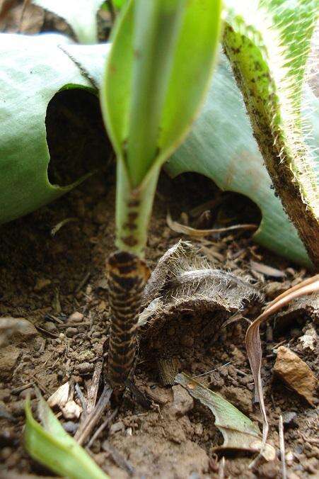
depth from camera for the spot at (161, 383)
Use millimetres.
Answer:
It's 181 mm away.
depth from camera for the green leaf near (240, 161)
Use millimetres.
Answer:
It's 217 mm away.
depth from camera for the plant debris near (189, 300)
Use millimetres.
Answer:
It's 182 mm away.
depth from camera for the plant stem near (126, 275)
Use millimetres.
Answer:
It's 147 mm away.
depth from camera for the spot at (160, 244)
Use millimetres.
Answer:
It's 223 mm away.
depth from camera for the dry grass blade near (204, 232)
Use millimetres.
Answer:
It's 224 mm away.
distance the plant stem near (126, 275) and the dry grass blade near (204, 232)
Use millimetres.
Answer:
My estimate is 80 mm.
